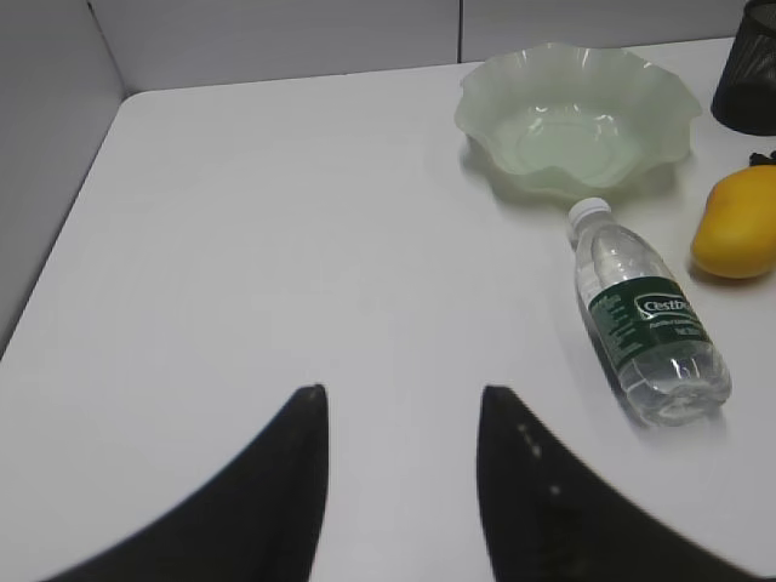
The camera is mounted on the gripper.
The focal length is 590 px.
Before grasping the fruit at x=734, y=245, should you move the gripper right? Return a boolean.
True

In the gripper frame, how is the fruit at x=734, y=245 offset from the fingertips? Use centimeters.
23.8 cm to the right, then 6.0 cm down, then 30.3 cm forward

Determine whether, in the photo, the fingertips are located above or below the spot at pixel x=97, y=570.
Above

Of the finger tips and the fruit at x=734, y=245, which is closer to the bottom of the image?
The finger tips

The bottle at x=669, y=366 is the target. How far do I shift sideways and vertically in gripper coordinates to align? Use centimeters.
15.5 cm to the right, then 9.8 cm down

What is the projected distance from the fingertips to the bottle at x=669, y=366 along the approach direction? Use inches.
7.9 in

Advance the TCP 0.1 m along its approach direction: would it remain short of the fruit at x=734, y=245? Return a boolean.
True

